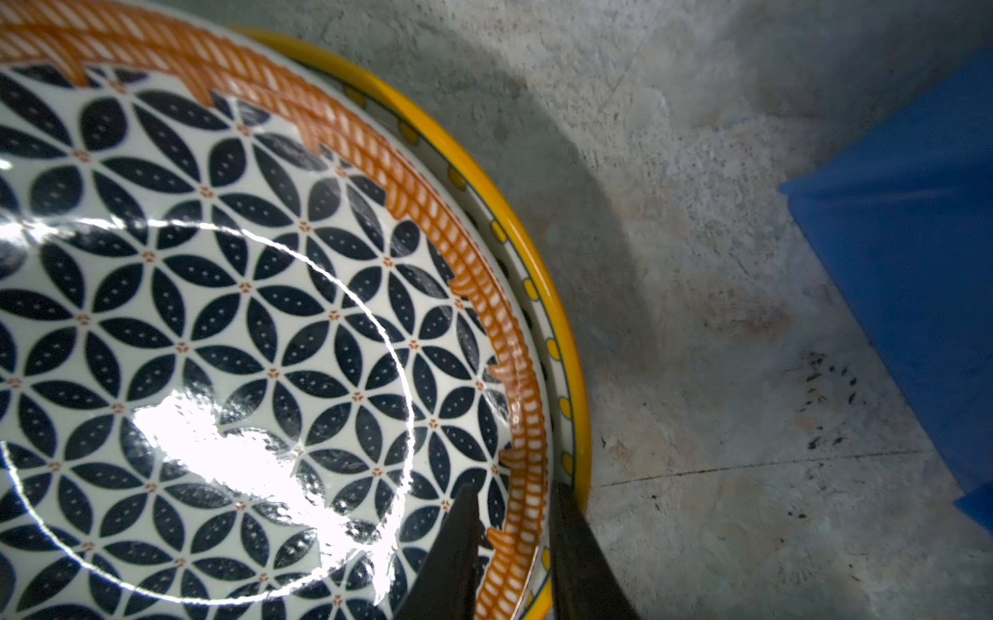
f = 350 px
How much space is there between your fingertips and the geometric-patterned plate at (x=270, y=365)? (in meters) Return JSON.
=> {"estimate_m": 0.087}
